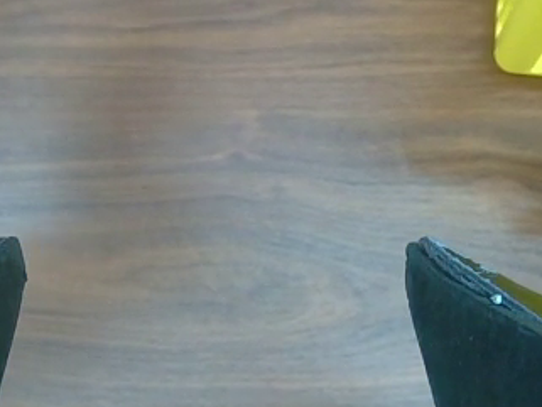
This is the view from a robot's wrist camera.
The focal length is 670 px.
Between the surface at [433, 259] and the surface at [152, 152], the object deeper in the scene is the surface at [152, 152].
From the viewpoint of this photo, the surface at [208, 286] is 39 cm away.
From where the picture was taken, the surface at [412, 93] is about 41 cm away.
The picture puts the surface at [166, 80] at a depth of 42 cm.
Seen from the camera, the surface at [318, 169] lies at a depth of 40 cm.
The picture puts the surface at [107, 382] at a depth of 38 cm.
